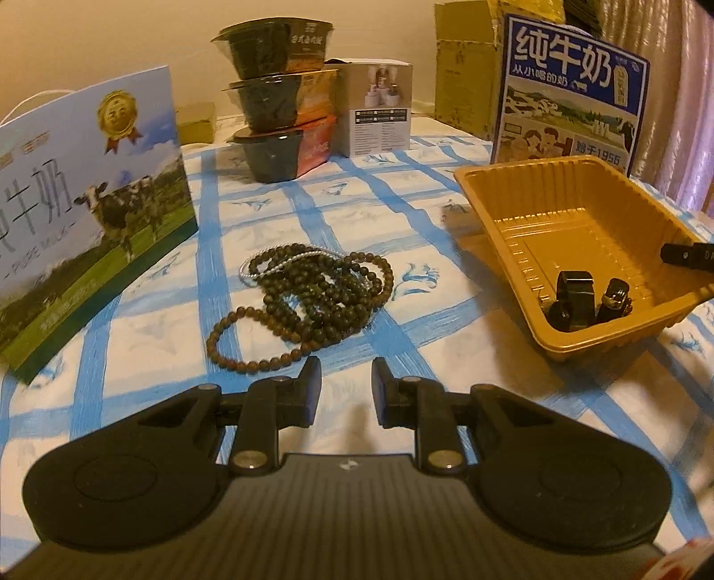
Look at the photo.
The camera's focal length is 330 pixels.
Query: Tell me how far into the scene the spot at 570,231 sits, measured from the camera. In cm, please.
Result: 32.1 cm.
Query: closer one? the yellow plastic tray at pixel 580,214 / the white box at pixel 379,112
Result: The yellow plastic tray.
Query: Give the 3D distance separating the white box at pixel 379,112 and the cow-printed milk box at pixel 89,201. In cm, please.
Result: 48.3 cm.
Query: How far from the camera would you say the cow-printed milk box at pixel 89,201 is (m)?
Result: 0.217 m.
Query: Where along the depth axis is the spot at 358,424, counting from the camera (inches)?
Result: 7.0 in.
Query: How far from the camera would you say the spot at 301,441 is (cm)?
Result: 17.0 cm.
